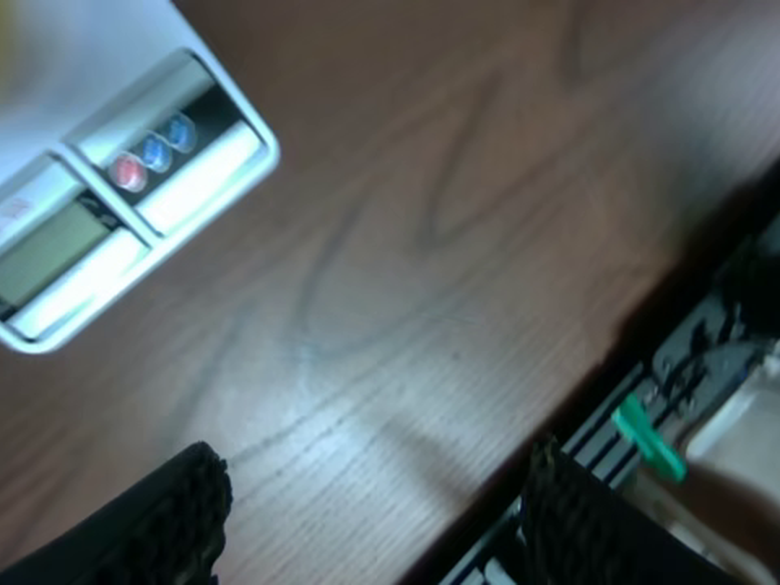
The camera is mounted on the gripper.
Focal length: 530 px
The left/right gap between the gripper fingers and the black rail @ (767, 325) measures 26cm to the right.
Looking down the gripper's axis, the fingertips are behind the black rail @ (767, 325) by 23cm.
